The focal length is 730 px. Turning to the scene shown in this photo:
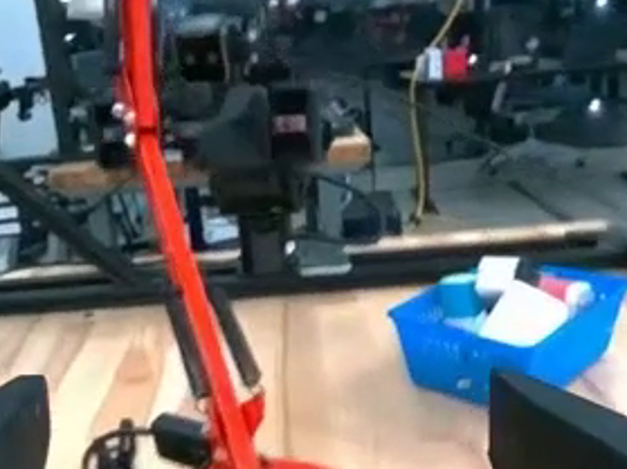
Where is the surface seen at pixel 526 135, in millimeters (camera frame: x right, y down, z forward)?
(1249, -579, 4616)

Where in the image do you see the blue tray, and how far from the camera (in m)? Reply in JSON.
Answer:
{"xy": [511, 324], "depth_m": 0.498}

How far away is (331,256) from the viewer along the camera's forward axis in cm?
78.7

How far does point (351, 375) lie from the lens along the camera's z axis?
57.2 cm

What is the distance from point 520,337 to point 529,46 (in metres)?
4.325

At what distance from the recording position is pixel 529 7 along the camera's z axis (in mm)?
4513

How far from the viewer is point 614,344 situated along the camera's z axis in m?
0.604

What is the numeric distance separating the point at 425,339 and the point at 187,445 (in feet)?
0.685

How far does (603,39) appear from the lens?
454.2 centimetres

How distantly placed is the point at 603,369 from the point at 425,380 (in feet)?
0.430

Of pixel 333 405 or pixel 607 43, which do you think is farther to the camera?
pixel 607 43

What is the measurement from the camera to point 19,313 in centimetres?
74.9

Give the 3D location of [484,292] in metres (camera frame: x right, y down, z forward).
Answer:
(0.121, 0.043, 0.545)

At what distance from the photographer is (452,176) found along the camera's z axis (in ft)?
15.226

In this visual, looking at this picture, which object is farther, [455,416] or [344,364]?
[344,364]

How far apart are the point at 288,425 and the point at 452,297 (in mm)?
161

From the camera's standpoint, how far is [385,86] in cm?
452.7

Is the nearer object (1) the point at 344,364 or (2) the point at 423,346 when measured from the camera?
(2) the point at 423,346
